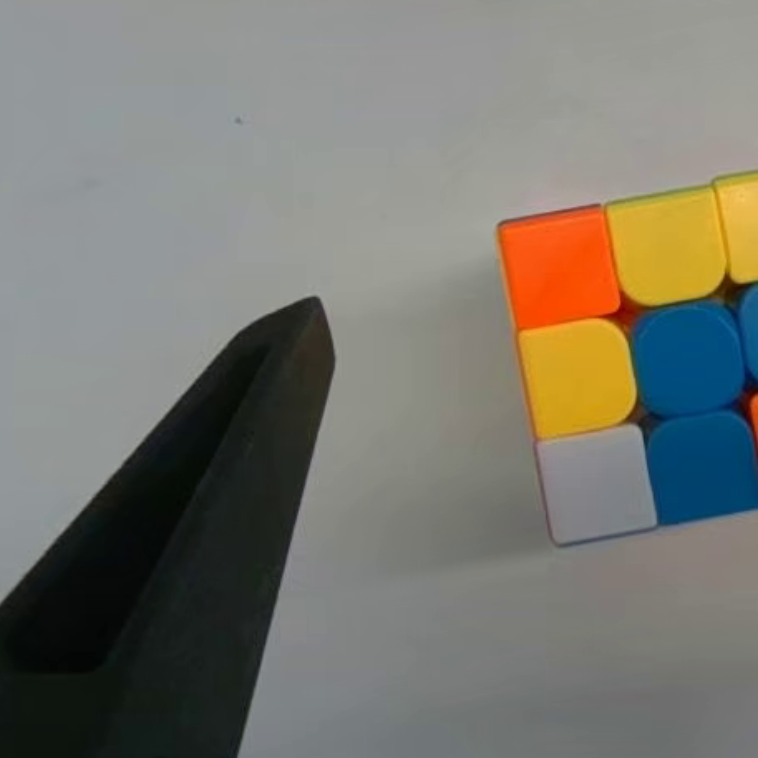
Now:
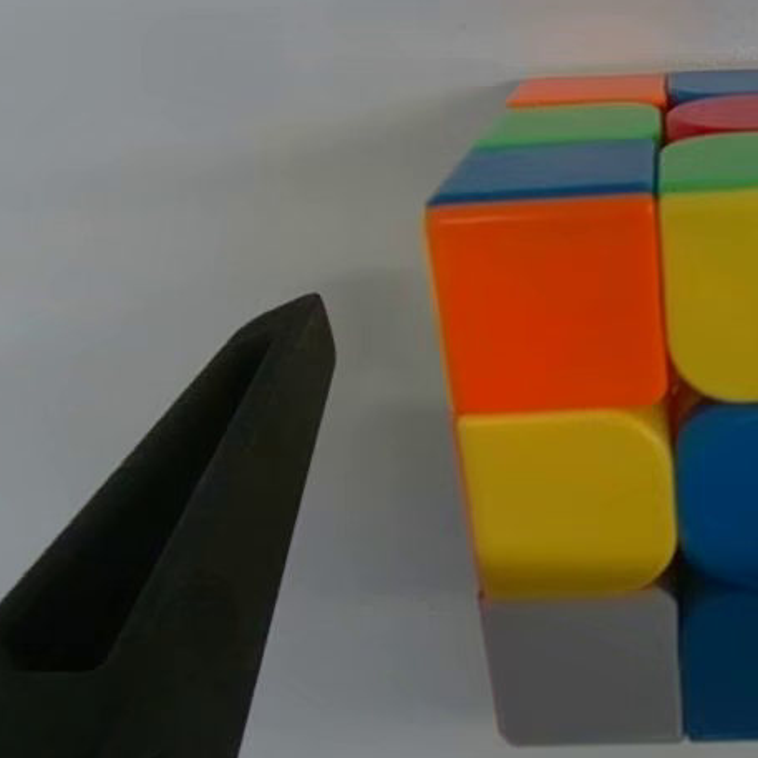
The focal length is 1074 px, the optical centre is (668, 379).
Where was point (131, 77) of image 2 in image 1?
[293, 273]
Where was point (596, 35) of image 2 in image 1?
hidden
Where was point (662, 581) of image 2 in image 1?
[632, 417]
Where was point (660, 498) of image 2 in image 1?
[625, 367]
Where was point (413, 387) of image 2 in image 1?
[466, 449]
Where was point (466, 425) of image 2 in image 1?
[523, 336]
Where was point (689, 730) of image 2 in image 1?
[659, 517]
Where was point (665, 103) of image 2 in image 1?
hidden
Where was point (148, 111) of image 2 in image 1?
[302, 292]
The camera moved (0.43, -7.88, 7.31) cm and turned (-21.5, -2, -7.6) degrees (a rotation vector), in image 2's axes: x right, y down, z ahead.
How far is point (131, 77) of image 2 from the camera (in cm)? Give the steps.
Same point in image 1: (293, 273)
Lens distortion: small
Corrected for the turn = (293, 273) rotated by (21.5, 2, 7.6) degrees = (338, -221)
Parallax in y = -221 - 77 = -298 px
Pixels from centre = -221 - 379 = -600 px
Depth = (focal length × move down - pixels from centre × move ahead) / parallax = (1074 × (-7.88) - (-600) × 7.31) / (-298) = (-8463.12 - (-4386)) / (-298) = -4077.12 / (-298) = 13.7 cm
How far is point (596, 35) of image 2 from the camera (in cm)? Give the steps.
Same point in image 1: hidden, so can't triangulate
Estimated depth ≈ 13.4 cm
